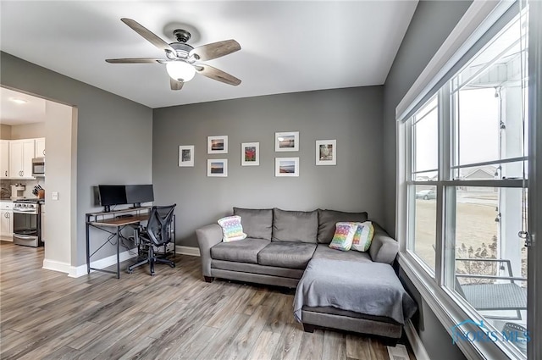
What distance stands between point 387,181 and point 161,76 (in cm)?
340

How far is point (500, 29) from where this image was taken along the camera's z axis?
991 mm

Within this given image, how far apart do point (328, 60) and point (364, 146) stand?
141 centimetres

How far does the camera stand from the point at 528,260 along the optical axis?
2.57 feet

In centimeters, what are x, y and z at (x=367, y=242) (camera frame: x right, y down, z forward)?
(119, 77, 283)

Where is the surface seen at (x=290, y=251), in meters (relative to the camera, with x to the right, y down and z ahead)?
(0.25, 0.90, 2.92)

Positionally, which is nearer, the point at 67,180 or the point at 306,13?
the point at 306,13

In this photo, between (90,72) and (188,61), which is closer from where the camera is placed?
(188,61)

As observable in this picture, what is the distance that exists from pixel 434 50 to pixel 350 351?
2.31 meters

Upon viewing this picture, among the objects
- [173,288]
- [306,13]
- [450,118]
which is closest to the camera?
[450,118]

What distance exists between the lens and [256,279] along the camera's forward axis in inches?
115

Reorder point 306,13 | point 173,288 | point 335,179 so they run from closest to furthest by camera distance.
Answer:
1. point 306,13
2. point 173,288
3. point 335,179

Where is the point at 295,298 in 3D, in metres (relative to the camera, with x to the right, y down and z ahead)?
(0.22, 1.05, 2.03)

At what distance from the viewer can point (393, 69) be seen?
8.96 feet

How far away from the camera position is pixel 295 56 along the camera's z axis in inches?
102

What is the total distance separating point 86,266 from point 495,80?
4.75m

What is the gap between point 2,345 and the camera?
1902mm

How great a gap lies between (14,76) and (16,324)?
8.66 feet

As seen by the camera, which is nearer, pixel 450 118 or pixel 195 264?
pixel 450 118

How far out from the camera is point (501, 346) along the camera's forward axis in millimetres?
935

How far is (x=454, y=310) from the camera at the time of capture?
1.28 m

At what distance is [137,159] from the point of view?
4.26 metres

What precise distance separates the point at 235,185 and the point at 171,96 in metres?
1.89
